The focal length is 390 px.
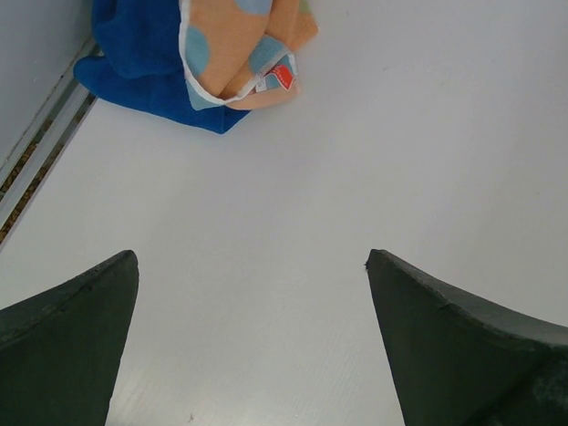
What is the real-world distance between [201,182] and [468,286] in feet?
0.94

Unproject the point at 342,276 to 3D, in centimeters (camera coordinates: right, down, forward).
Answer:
(5.7, 6.3, 38.9)

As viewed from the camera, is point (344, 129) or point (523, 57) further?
point (523, 57)

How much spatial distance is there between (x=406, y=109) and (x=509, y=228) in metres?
0.16

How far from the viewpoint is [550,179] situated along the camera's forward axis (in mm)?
435

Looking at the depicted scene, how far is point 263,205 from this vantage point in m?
0.39

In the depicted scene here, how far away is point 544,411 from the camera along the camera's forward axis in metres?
0.06

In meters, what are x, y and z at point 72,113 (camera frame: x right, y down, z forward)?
(-0.218, -0.103, 0.388)

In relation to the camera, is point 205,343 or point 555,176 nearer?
point 205,343

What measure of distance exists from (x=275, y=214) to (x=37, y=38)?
0.28m

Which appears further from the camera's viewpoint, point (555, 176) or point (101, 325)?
point (555, 176)

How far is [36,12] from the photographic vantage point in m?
0.33

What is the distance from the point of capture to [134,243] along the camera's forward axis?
14.29 inches

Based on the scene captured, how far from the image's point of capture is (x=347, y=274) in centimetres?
39.0

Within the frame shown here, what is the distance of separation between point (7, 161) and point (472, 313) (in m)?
0.45

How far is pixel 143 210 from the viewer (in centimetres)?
36.8

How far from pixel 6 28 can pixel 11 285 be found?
0.740ft

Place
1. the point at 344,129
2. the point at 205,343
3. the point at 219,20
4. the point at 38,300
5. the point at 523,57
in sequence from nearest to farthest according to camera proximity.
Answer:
1. the point at 38,300
2. the point at 219,20
3. the point at 205,343
4. the point at 344,129
5. the point at 523,57

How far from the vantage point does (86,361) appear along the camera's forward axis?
100 millimetres

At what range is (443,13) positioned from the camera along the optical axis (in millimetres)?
438

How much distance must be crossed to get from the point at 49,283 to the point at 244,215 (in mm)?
193

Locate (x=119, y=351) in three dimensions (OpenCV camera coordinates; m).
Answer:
(-0.055, 0.046, 0.127)

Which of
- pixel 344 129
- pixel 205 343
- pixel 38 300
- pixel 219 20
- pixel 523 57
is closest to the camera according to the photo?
pixel 38 300
